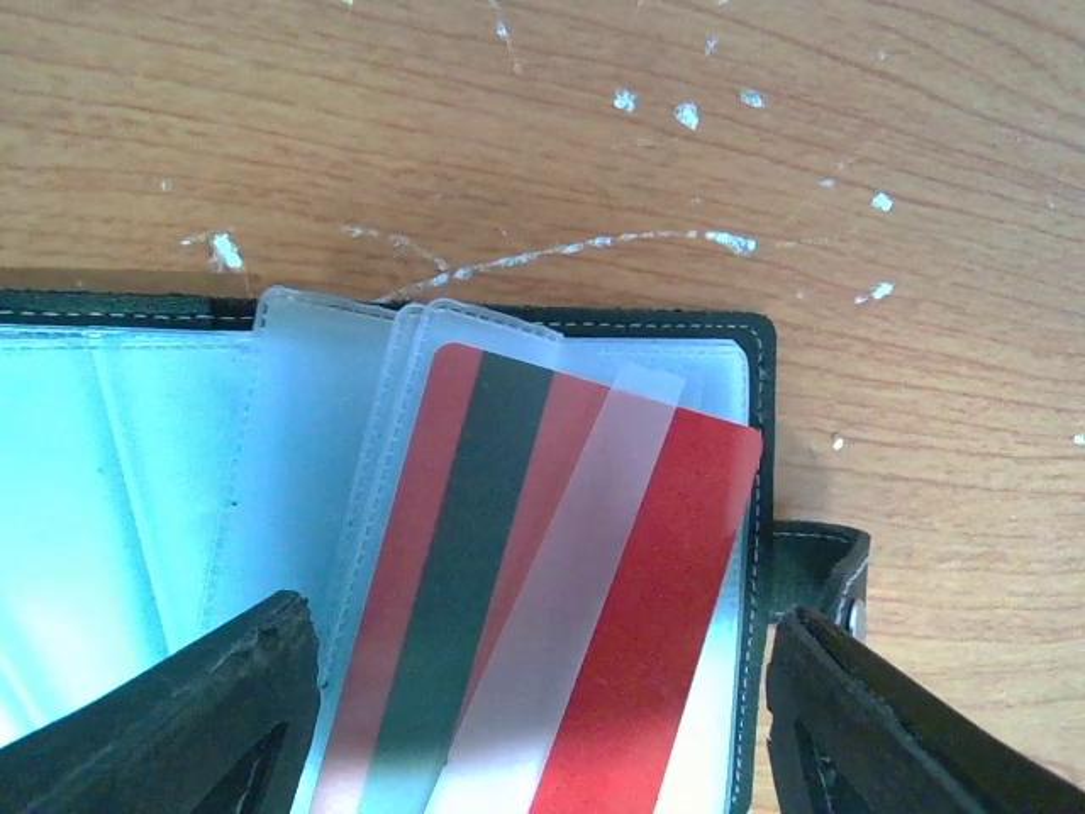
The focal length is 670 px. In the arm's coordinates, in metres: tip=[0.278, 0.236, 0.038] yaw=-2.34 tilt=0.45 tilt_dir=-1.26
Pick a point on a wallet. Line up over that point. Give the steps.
Wallet: at (209, 457)
Going straight down, the gripper lands at: (545, 616)
Gap right in the image ≈ -0.051 m
Gap up in the image ≈ 0.024 m
Image right, in the arm's axes = (cos(yaw), sin(yaw)) = (cos(-2.34), sin(-2.34)) = (-0.696, -0.718)
Image up, in the arm's axes = (-sin(yaw), cos(yaw)) = (0.718, -0.696)
Move = gap right * image right + gap up * image up = -0.051 * (-0.696, -0.718) + 0.024 * (0.718, -0.696) = (0.053, 0.020) m
New position = tip + move = (0.278, 0.236) + (0.053, 0.020) = (0.331, 0.256) m
Distance to move = sqrt(0.053^2 + 0.020^2) = 0.057 m
Lined up before moving (within 0.02 m)? 0.057 >= 0.02, so no
